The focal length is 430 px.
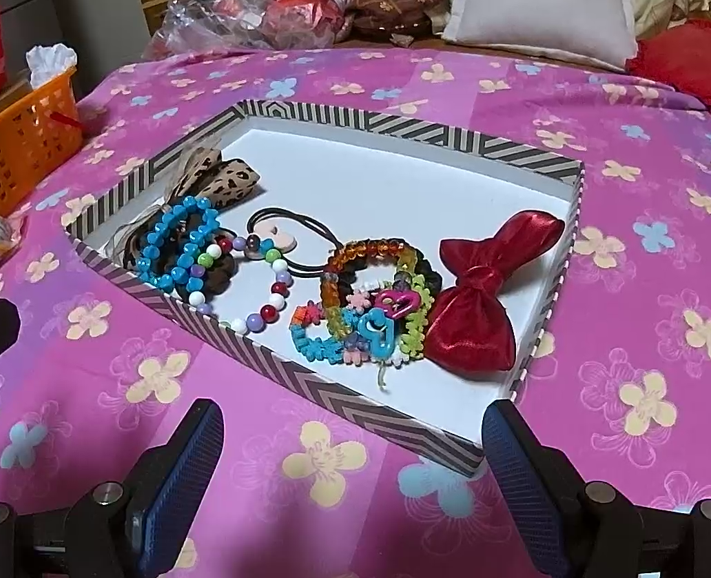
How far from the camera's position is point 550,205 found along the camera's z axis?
290 millimetres

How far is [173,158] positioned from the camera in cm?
35.0

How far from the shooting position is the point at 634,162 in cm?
33.8

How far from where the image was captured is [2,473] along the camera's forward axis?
0.575ft

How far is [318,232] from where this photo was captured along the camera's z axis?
0.290 m

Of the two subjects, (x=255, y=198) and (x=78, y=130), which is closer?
(x=255, y=198)

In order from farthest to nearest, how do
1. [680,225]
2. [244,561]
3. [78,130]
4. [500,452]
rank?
[78,130] > [680,225] > [244,561] > [500,452]

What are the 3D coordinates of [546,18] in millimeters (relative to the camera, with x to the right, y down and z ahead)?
(380, -535, 654)

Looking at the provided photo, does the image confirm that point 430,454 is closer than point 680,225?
Yes

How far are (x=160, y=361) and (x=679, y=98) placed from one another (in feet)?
2.259

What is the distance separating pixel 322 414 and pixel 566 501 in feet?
0.467

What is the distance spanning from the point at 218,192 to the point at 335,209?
0.090 metres

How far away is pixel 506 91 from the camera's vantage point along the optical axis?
413 mm

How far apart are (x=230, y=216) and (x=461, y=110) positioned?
9.90 inches

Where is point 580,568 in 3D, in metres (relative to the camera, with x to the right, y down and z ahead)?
(0.041, 0.050, 0.057)

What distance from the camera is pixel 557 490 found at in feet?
0.245

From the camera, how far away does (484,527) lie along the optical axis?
0.153m

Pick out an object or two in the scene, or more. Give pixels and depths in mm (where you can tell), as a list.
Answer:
- striped tray (393, 416): 159 mm
- red bow (480, 303): 211 mm
- rainbow bracelet (369, 310)
- blue bracelet (177, 241)
- leopard-print bow (224, 177): 307 mm
- cloth (687, 289): 226 mm
